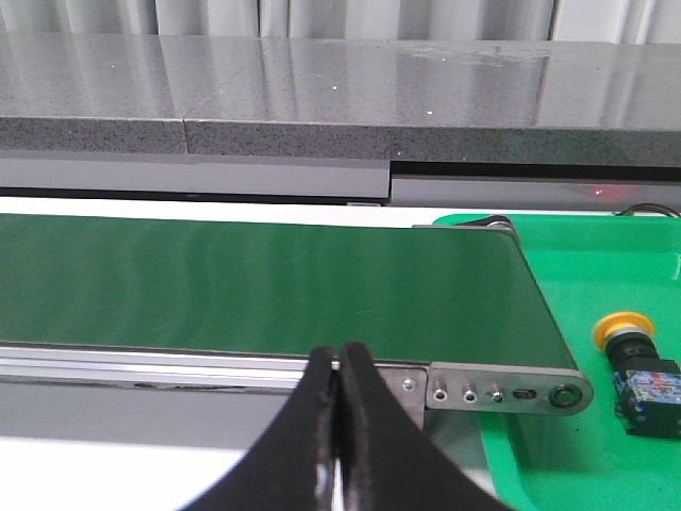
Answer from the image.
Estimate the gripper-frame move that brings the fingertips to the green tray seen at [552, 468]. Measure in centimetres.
right by 11.5, down by 14.7, forward by 13.2
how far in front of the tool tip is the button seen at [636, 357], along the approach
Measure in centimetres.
19.1
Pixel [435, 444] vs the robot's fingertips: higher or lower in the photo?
Lower.
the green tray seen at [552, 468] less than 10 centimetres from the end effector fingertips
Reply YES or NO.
NO.
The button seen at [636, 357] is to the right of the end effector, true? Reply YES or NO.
YES.
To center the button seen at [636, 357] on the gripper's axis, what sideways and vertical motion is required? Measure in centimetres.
right by 18.5, down by 11.4
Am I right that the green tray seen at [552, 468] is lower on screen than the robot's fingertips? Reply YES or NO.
YES.
